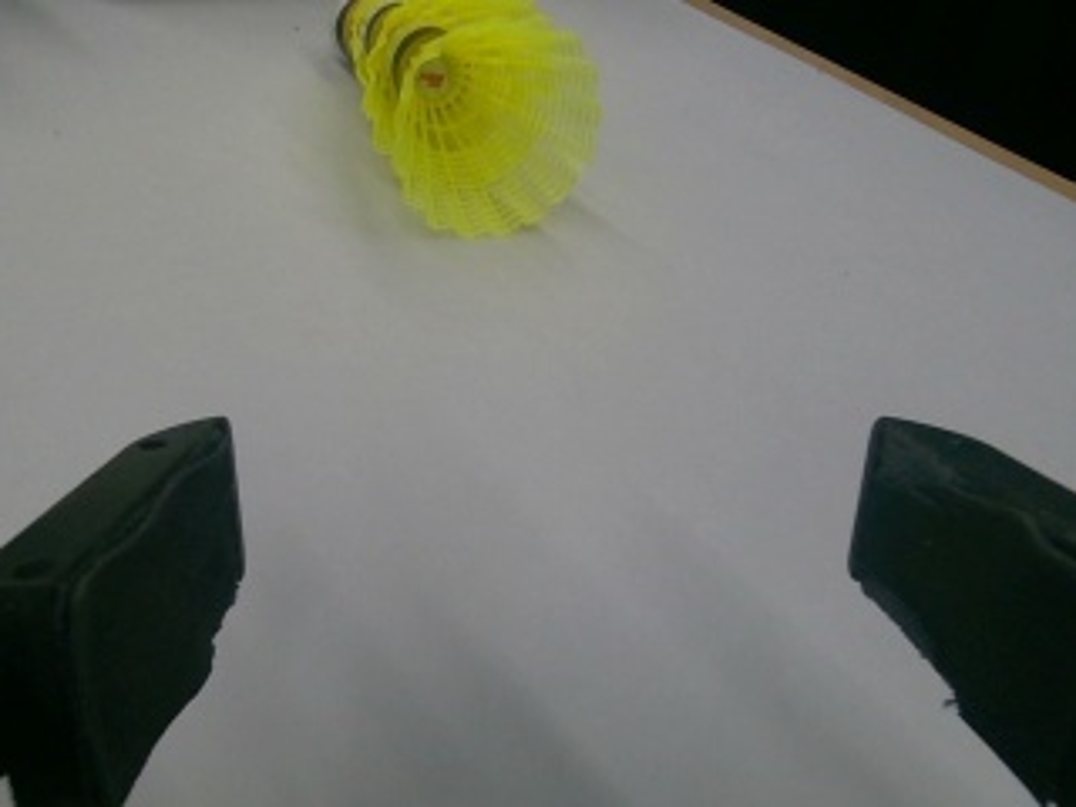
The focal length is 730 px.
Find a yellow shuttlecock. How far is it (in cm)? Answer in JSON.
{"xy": [475, 75], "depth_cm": 24.2}
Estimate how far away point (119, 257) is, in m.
0.192
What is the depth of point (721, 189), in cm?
28.4
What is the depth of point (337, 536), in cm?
14.8
